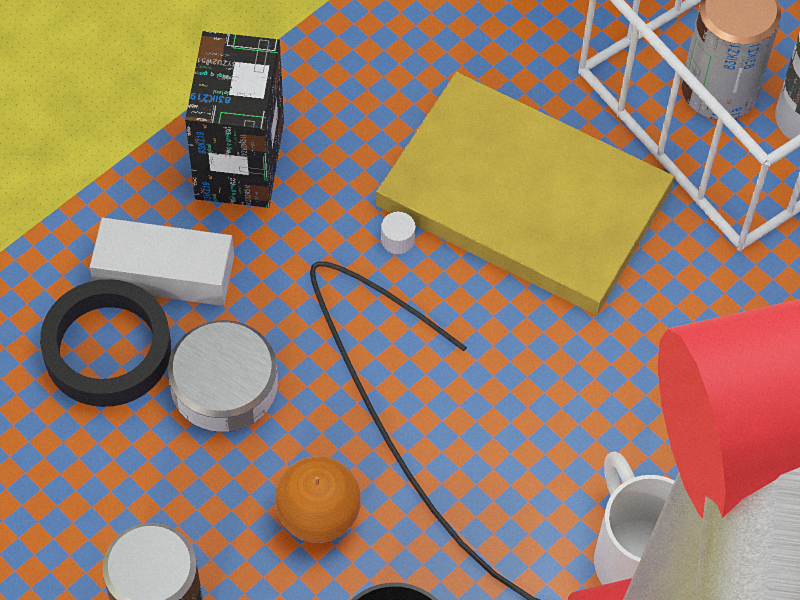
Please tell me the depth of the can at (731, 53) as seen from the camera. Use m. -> It's 1.80 m away.
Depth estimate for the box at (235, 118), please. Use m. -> 1.74 m from the camera.
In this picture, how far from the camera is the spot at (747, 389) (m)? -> About 1.04 m from the camera.
